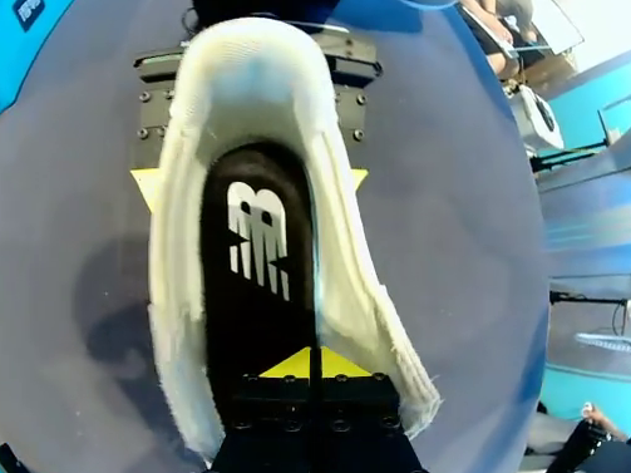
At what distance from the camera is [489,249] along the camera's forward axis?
0.225 meters

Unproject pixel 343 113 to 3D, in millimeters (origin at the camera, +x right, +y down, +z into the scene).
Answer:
(14, -63, 125)

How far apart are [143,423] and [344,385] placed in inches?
6.40

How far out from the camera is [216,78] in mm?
62

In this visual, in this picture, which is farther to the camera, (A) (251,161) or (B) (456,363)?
(B) (456,363)

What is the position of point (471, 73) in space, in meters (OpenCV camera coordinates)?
(0.211, -0.226, 0.266)

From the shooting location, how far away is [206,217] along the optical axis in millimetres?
117

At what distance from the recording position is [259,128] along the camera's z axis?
0.101 m

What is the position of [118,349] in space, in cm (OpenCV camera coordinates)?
(-13.1, 7.3, 12.8)

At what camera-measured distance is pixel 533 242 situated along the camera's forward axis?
25.7 centimetres

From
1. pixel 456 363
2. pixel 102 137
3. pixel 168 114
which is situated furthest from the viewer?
pixel 456 363

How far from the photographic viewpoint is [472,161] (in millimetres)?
233

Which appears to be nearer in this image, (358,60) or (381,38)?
(358,60)

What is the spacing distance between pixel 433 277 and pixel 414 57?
0.241m

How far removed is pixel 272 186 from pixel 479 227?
206mm

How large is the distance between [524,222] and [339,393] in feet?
1.044

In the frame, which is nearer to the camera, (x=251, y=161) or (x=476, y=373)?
(x=251, y=161)

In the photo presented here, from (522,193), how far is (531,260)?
85 mm

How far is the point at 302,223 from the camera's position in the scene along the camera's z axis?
0.129 meters

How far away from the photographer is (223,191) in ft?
0.391

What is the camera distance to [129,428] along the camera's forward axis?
0.387 ft

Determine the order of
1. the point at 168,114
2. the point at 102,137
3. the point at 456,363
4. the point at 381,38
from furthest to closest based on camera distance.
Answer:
the point at 381,38 > the point at 456,363 > the point at 102,137 > the point at 168,114
